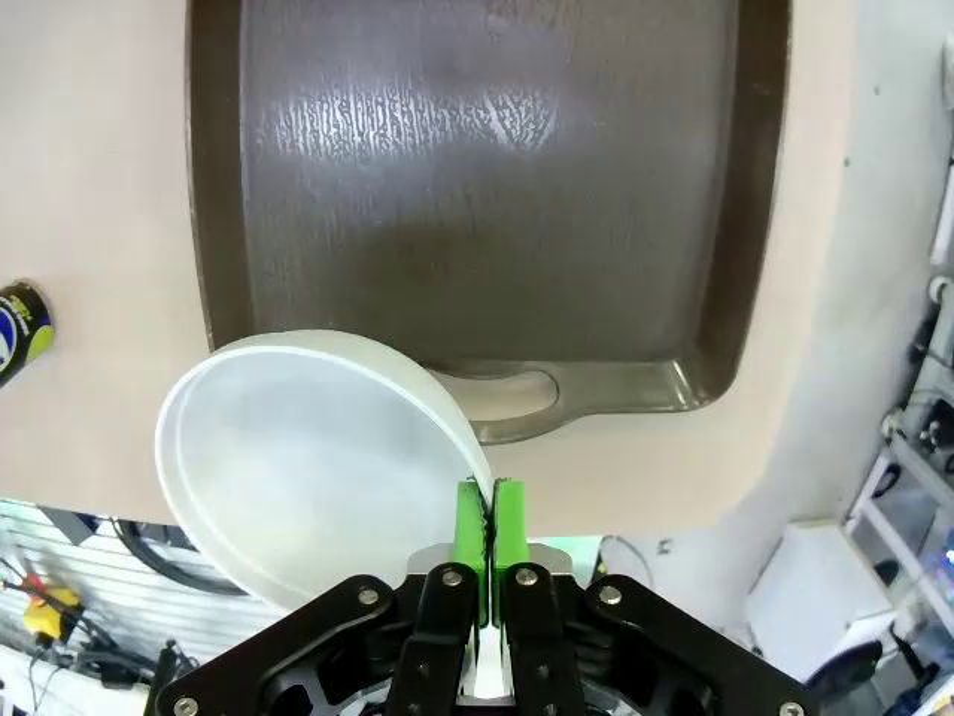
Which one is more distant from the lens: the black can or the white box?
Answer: white box
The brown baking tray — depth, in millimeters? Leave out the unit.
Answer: 264
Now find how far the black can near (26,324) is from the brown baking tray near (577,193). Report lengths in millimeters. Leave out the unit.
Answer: 331
